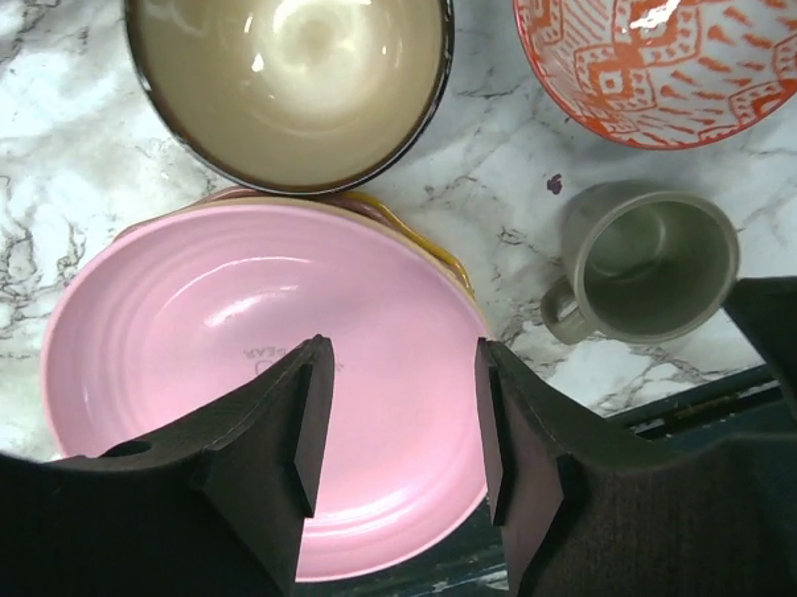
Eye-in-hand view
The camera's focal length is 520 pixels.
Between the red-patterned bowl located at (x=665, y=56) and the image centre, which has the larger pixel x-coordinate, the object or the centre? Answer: the object
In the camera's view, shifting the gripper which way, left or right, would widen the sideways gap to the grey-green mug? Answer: left
